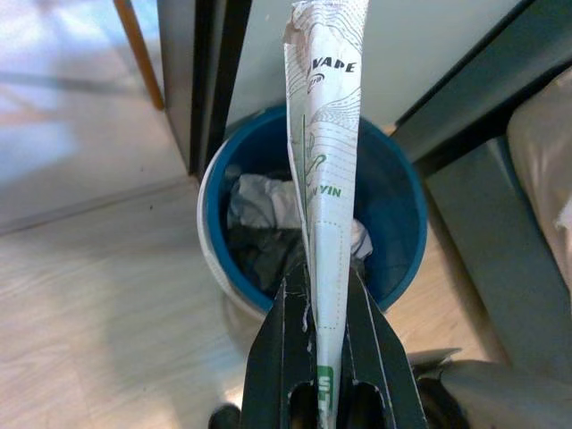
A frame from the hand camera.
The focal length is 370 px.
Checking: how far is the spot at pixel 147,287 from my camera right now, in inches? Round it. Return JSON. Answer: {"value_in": 25}
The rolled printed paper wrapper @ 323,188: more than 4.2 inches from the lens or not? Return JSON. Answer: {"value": false}
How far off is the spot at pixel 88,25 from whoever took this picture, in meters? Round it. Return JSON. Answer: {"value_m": 0.78}
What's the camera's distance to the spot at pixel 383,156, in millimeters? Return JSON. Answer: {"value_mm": 562}
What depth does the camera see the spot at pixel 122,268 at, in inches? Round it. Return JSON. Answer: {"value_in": 25}
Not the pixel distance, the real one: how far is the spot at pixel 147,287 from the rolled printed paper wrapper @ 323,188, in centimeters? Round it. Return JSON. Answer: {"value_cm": 63}
